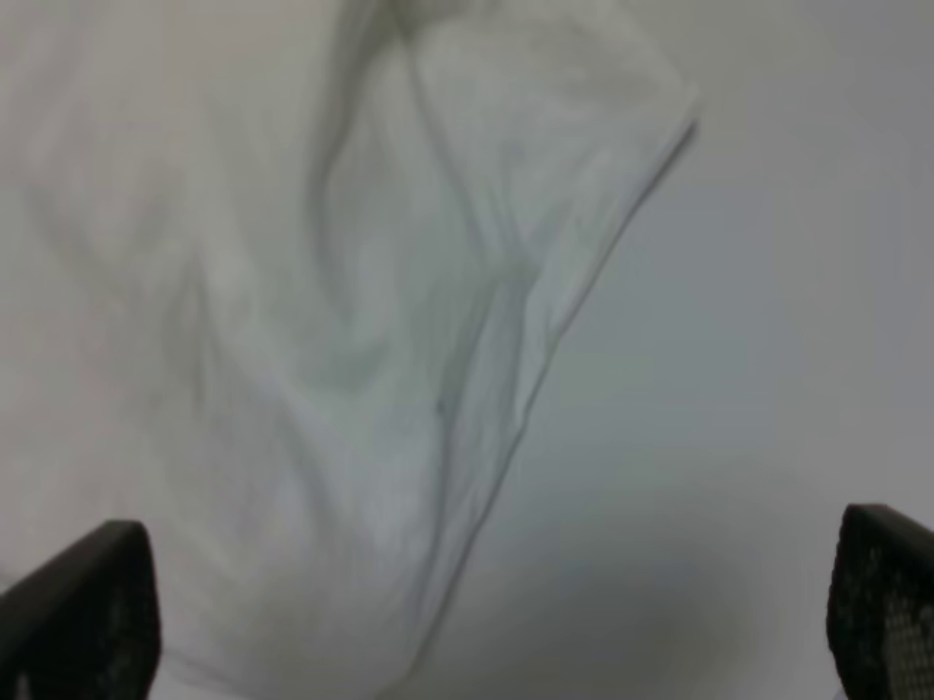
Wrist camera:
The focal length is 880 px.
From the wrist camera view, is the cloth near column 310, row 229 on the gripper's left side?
Yes.

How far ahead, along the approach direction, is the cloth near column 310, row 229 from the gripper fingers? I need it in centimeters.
11.0 centimeters.

